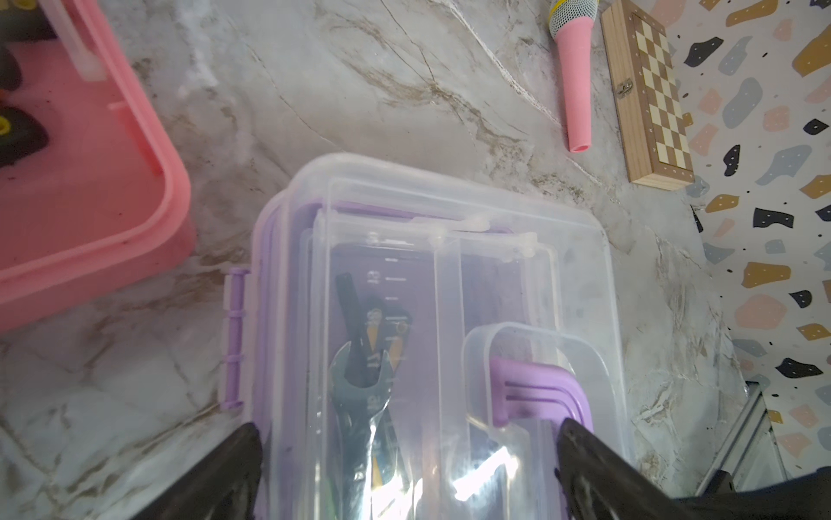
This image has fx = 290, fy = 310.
Q1. Do we move right or left to line up with the pink handle at pixel column 572, row 38?
A1. Right.

Q2. Along the gripper's forward direction, how far do the fingertips have left to the pink handle at pixel column 572, row 38?
A2. 13.4 inches.

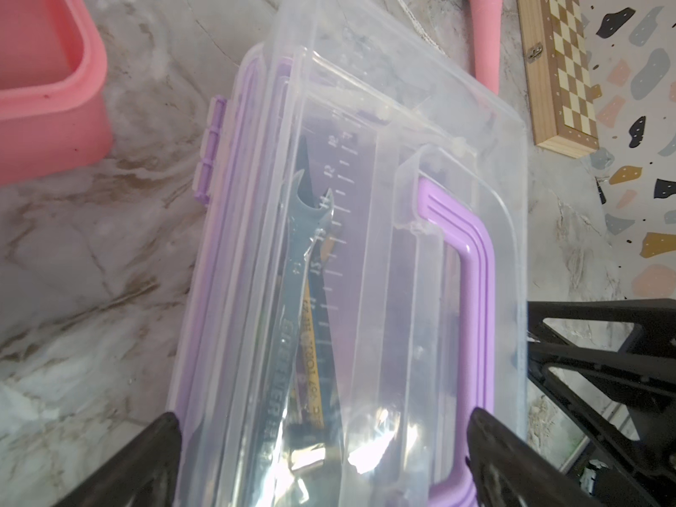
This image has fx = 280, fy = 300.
Q3. Do we move right or left to line up with the pink handle at pixel column 443, row 212?
A3. Right.

Q4. Along the gripper's forward direction, how far do the fingertips have left to the pink handle at pixel column 443, row 212?
A4. 2.0 inches.

